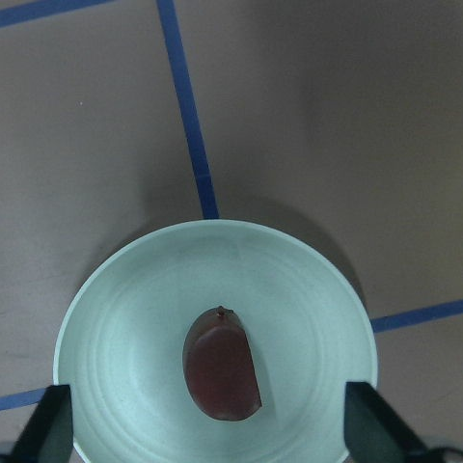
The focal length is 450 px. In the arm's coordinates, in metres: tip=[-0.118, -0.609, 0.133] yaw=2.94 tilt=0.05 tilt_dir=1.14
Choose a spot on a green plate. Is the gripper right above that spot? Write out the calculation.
Green plate: pixel (130, 317)
Where the gripper would land: (192, 290)
Offset right in the picture ≈ -0.040 m
Offset up in the picture ≈ -0.017 m
Picture right, in the arm's axes = (cos(yaw), sin(yaw)) = (cos(2.94), sin(2.94)) = (-0.980, 0.200)
Picture up, in the arm's axes = (-sin(yaw), cos(yaw)) = (-0.200, -0.980)
Move = offset right * picture right + offset up * picture up = -0.040 * (-0.980, 0.200) + (-0.017) * (-0.200, -0.980) = (0.043, 0.009) m
New position = tip + move = (-0.118, -0.609) + (0.043, 0.009) = (-0.075, -0.600) m
Distance to move = sqrt(0.043^2 + 0.009^2) = 0.044 m
Lined up (within 0.02 m)? 0.044 >= 0.02, so no
